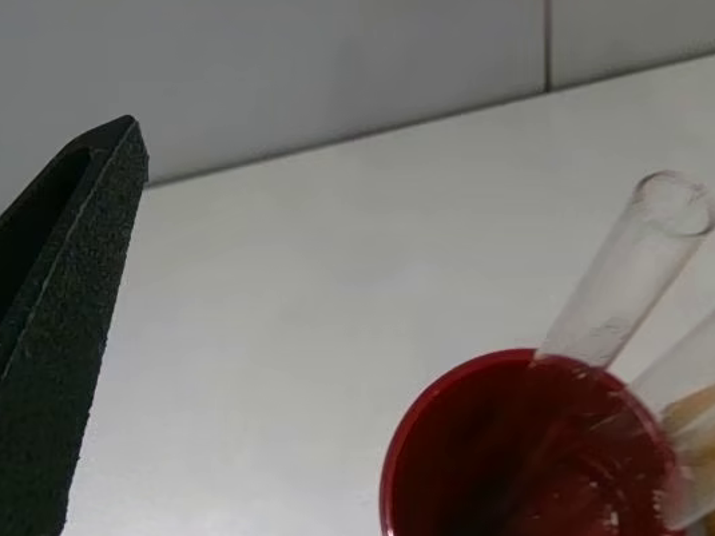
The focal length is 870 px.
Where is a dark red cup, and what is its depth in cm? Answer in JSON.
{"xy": [528, 463], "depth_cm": 27.1}
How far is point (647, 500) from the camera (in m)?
0.239
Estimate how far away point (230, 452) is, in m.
0.340
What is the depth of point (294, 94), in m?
0.376
